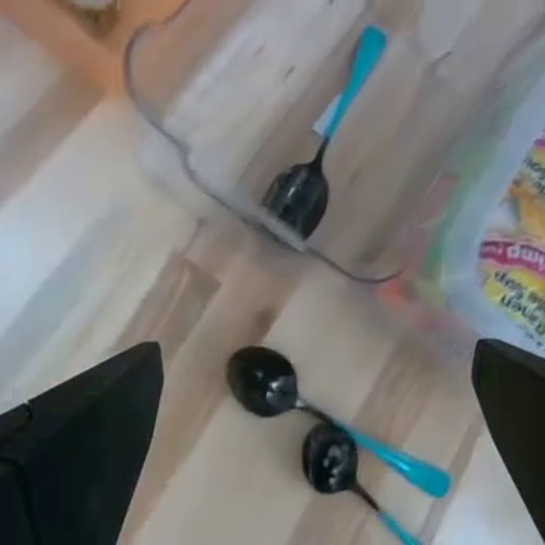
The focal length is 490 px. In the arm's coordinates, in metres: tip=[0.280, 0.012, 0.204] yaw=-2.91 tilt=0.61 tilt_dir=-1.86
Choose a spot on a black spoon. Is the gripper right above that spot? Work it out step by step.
Black spoon: pixel (330, 456)
Going straight down, the gripper lands at: (187, 362)
Error right in the picture ≈ 0.090 m
Error up in the picture ≈ -0.059 m
Picture right, in the arm's axes = (cos(yaw), sin(yaw)) = (cos(-2.91), sin(-2.91)) = (-0.973, -0.230)
Picture up, in the arm's axes = (-sin(yaw), cos(yaw)) = (0.230, -0.973)
Move = error right · picture right + error up · picture up = 0.090 · (-0.973, -0.230) + (-0.059) · (0.230, -0.973) = (-0.101, 0.037) m
Target = tip + move = (0.280, 0.012) + (-0.101, 0.037) = (0.179, 0.049) m
Length of the move = √((-0.101)² + 0.037²) = 0.108 m
Lined up (within 0.02 m)? 0.108 ≥ 0.02, so no
